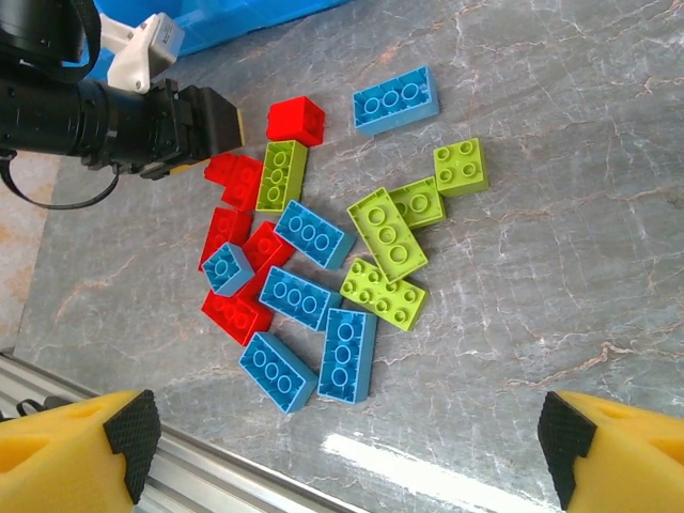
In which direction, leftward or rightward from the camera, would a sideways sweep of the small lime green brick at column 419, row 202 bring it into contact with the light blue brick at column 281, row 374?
leftward

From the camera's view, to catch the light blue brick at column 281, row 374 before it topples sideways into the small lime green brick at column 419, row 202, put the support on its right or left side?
right

